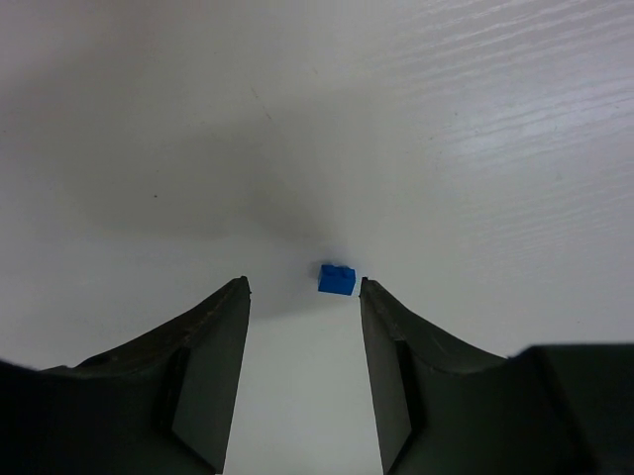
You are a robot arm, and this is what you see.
Measured from the fingertips, the tiny blue lego seen at x=338, y=279 is 0.027m away.
